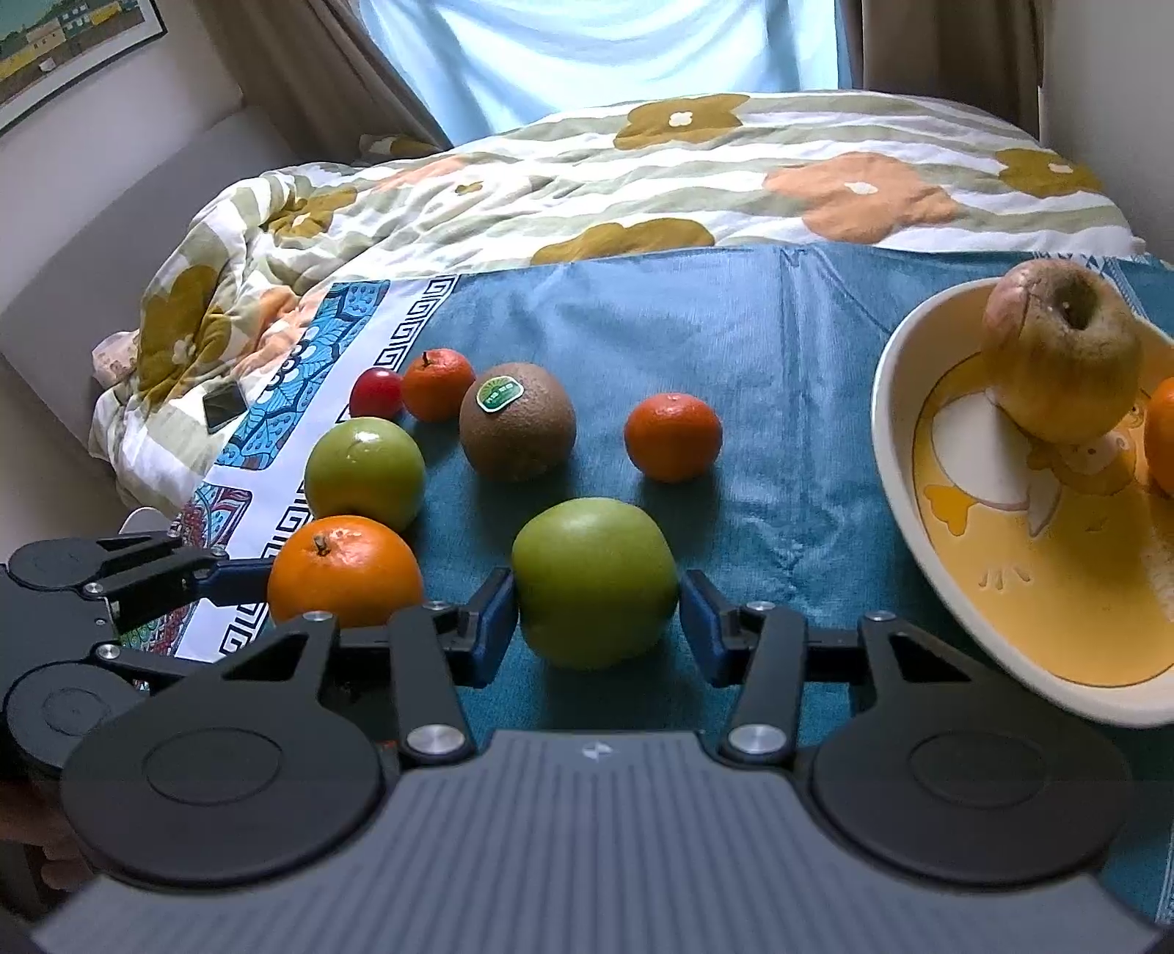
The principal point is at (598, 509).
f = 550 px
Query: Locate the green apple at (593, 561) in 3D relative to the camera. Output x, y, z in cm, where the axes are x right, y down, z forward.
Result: (0.0, 2.6, 13.2)
